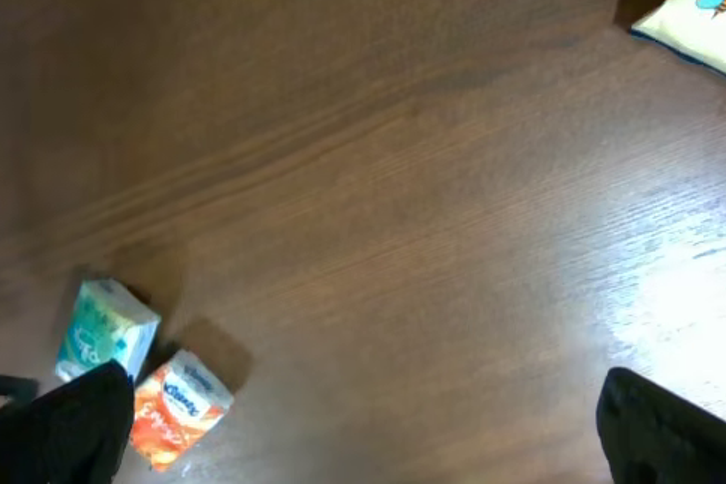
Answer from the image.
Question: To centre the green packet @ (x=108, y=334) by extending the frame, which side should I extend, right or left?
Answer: Left.

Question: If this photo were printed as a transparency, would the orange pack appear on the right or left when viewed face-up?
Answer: Left.

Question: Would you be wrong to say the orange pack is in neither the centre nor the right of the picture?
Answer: No.

